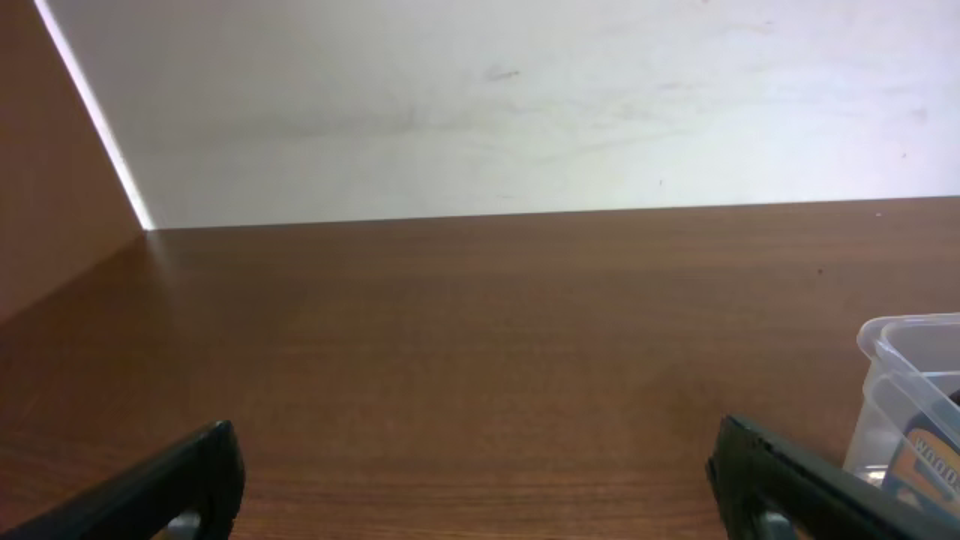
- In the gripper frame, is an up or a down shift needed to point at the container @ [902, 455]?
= down
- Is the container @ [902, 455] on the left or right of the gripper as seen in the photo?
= right
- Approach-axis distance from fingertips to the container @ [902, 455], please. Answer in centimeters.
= 8.4
